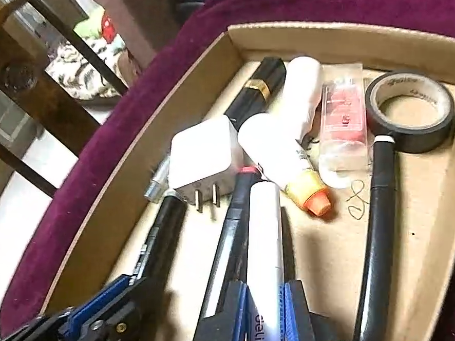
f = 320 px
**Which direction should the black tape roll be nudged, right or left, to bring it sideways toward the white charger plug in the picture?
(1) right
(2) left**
2

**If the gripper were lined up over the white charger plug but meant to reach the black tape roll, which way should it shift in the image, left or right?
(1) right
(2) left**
1

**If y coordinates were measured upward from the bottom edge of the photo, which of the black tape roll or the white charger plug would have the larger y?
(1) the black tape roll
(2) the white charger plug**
1

